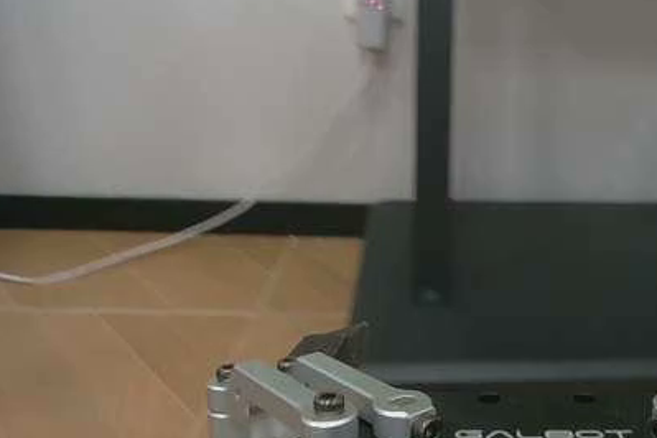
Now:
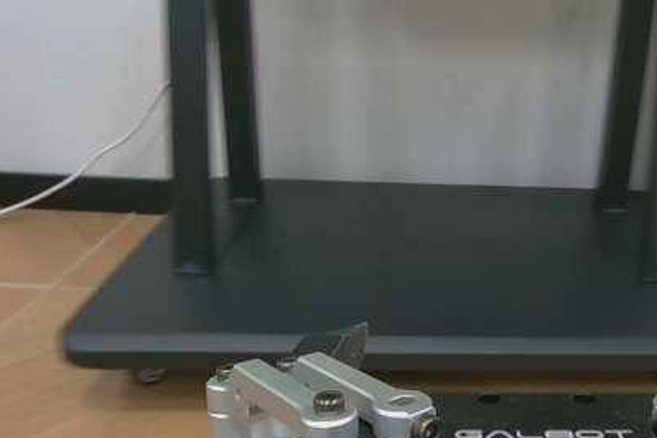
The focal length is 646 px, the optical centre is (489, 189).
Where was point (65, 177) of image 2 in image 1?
[237, 201]
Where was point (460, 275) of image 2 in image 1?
out of view
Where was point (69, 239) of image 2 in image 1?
[252, 264]
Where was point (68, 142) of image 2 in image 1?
[239, 168]
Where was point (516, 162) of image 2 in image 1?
out of view
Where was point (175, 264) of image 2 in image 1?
[412, 290]
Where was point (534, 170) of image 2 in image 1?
out of view
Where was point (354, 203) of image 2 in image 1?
[535, 224]
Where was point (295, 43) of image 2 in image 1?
[467, 68]
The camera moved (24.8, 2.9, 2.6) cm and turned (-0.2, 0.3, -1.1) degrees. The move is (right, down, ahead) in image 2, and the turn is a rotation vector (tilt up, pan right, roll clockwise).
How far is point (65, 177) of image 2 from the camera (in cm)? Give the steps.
In image 1: (237, 201)
Lens distortion: small
With the camera's turn undone = (237, 201) rotated by (0.2, -0.3, 1.1) degrees = (233, 194)
Disparity in x = 233 − 65 = 168 px
Pixels from centre = 233 − 489 = -256 px
Depth = (focal length × move right − pixels from centre × move ahead) / disparity = (646 × 24.8 − (-256) × 2.6) / 168 = (16020.8 − (-665.6)) / 168 = 16686.4 / 168 = 99.3 cm
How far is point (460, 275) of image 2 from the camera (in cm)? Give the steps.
In image 1: out of view, so can't triangulate
Depth by eye ≈ 73.2 cm
